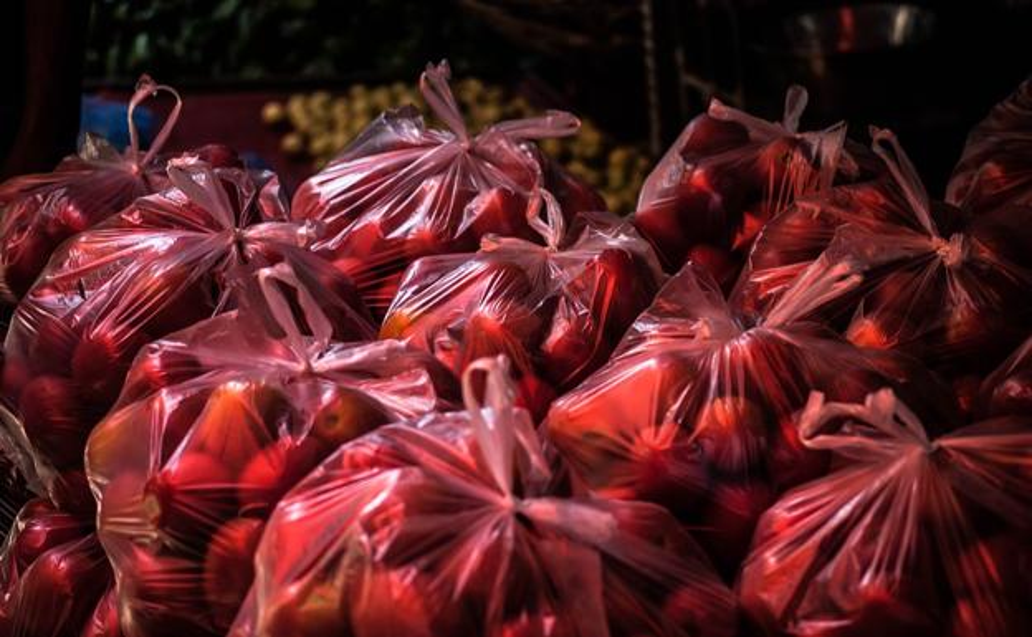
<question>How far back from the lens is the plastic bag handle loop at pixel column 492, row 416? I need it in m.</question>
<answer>That's 1.30m.</answer>
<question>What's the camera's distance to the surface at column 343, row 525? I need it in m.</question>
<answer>That's 1.28m.</answer>
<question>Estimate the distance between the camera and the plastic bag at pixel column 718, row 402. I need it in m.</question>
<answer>About 1.39m.</answer>
